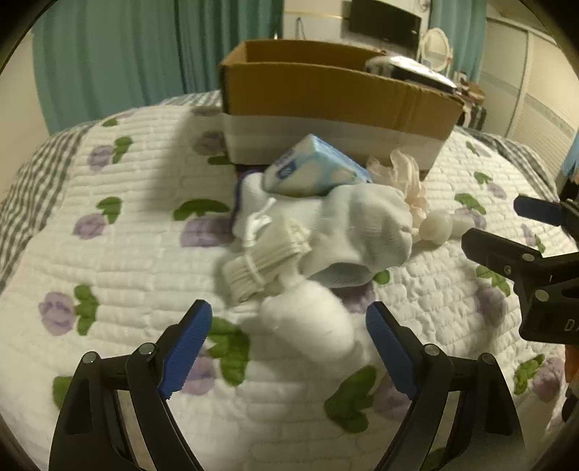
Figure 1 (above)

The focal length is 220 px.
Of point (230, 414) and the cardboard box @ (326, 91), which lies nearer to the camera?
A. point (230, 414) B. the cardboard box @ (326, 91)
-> A. point (230, 414)
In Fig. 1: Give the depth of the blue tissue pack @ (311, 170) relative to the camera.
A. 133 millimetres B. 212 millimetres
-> A. 133 millimetres
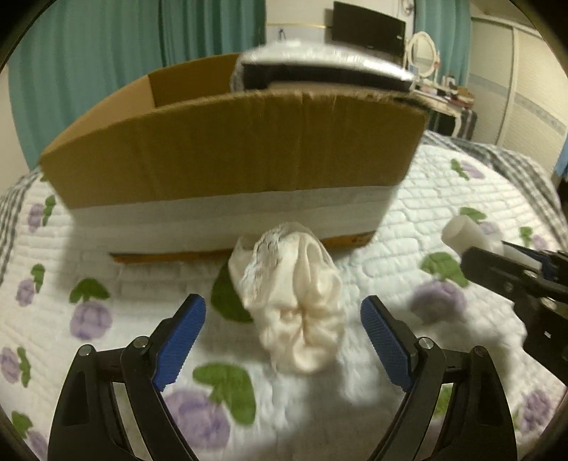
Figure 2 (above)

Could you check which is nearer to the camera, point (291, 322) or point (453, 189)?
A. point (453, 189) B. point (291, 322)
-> B. point (291, 322)
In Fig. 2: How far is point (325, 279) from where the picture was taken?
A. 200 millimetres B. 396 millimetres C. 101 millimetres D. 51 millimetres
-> C. 101 millimetres
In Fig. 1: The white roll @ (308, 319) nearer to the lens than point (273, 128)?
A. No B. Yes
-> B. Yes
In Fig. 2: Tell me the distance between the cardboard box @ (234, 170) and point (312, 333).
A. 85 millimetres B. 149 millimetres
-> A. 85 millimetres
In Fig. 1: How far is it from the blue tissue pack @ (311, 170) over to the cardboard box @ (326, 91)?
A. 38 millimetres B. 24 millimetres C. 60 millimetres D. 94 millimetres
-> C. 60 millimetres
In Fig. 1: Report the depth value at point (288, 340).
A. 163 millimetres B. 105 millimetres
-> B. 105 millimetres
